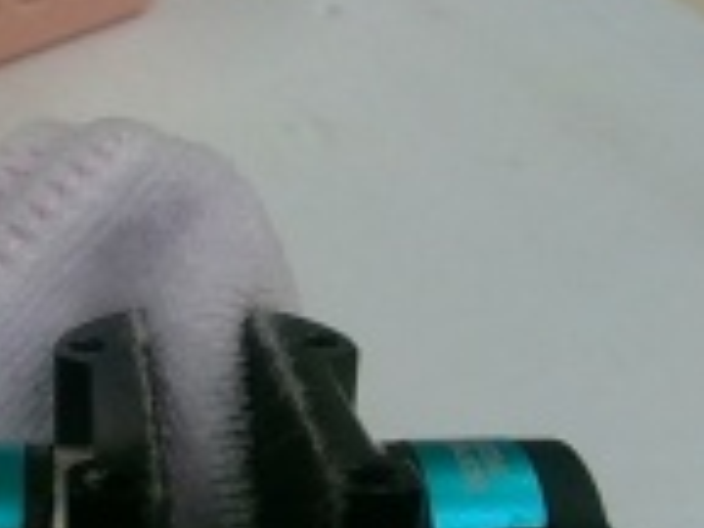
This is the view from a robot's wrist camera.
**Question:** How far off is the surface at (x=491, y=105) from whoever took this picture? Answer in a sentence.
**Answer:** In this image, the depth of the surface at (x=491, y=105) is roughly 331mm.

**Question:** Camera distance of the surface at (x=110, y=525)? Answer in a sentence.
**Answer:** The surface at (x=110, y=525) has a depth from the camera of 75mm.

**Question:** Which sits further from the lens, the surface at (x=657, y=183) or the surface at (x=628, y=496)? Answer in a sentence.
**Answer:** Of the surface at (x=628, y=496) and the surface at (x=657, y=183), the one sitting further away is the surface at (x=657, y=183).

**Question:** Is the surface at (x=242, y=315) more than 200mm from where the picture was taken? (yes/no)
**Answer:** No.

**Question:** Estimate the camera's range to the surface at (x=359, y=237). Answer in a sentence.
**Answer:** The photo places the surface at (x=359, y=237) at a depth of 289mm.

